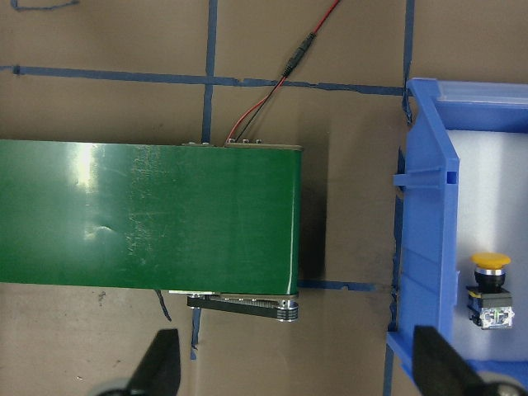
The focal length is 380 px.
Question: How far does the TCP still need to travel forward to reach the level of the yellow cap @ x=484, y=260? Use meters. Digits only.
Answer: 0.245

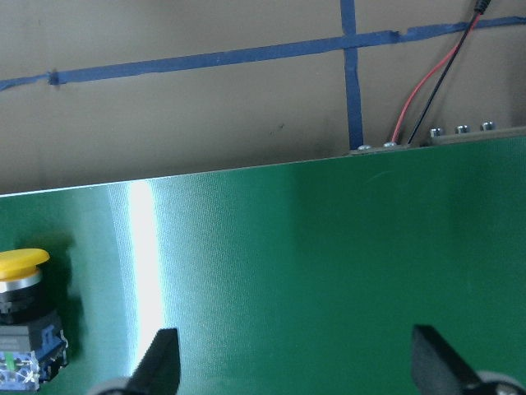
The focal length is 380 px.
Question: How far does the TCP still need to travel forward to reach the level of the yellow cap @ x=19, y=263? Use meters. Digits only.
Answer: 0.069

